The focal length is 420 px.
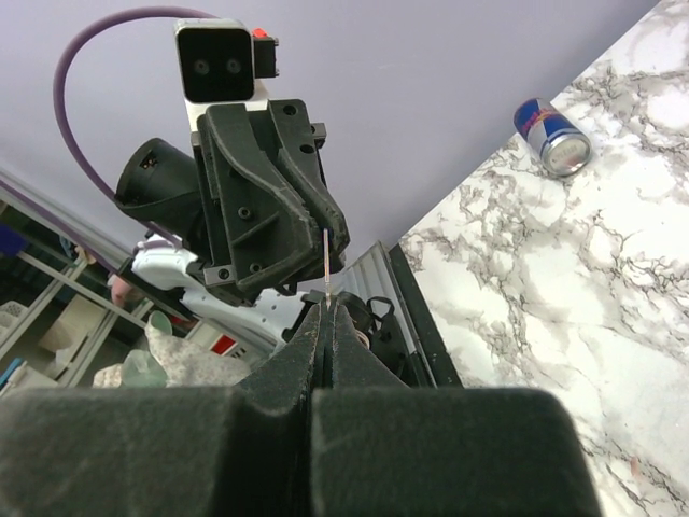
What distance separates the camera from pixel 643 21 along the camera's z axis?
57.6 cm

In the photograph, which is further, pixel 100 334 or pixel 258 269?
pixel 100 334

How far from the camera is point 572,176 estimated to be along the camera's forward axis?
0.502 m

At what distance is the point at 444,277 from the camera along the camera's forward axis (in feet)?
1.868

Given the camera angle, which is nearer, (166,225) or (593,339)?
(166,225)

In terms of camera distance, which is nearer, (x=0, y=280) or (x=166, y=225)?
(x=166, y=225)

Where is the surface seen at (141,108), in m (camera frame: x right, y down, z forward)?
(-0.291, -0.216, 0.593)

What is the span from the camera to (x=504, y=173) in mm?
606

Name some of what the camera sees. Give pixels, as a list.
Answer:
- key (326, 264)

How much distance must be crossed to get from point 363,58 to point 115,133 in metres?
0.375

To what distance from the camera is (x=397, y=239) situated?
765mm

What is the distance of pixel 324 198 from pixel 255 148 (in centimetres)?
5.9

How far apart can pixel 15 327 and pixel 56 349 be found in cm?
29.8

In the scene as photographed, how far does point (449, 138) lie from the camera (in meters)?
0.673

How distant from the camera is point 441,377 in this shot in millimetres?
470

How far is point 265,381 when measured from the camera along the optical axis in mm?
83

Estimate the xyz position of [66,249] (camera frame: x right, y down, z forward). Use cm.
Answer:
(-152.7, -6.2, 227.1)

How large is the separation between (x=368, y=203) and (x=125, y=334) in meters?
2.465
